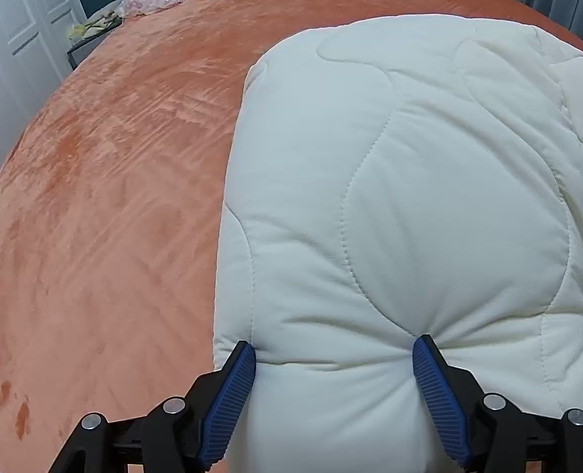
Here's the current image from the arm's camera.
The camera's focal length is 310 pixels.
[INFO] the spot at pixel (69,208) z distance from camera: 0.305 m.
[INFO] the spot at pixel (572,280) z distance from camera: 0.101 m.
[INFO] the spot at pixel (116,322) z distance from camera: 0.209 m.
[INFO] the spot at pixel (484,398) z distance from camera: 0.063 m.
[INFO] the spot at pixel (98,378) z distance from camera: 0.184 m.
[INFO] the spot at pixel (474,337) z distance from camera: 0.106 m.
